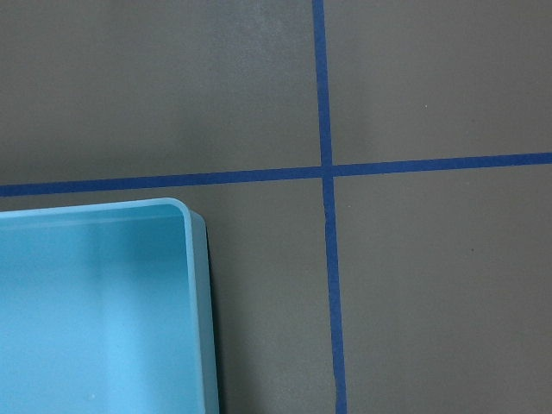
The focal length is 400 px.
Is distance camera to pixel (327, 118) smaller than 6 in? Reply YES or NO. NO
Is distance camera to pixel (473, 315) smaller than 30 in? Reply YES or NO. YES
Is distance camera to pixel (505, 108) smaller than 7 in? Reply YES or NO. NO
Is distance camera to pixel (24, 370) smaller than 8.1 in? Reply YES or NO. NO
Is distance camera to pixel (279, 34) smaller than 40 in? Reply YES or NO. YES
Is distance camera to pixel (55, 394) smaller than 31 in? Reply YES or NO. YES
